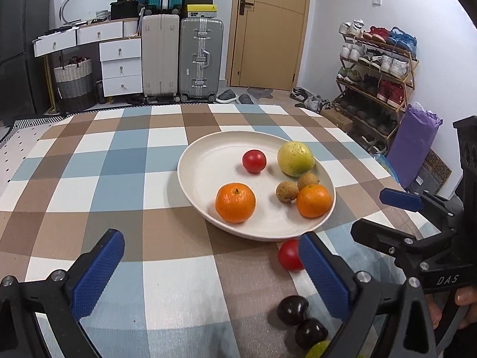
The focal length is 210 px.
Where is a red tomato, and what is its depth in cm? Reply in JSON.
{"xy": [253, 160], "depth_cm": 26.9}
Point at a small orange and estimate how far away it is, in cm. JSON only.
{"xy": [234, 202], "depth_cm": 20.0}
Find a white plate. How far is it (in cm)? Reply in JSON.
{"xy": [210, 164], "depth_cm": 29.1}
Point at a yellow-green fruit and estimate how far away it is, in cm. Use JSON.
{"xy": [295, 157], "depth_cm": 25.7}
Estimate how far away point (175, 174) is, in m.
0.280
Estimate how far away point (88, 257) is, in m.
0.077
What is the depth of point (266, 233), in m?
0.204
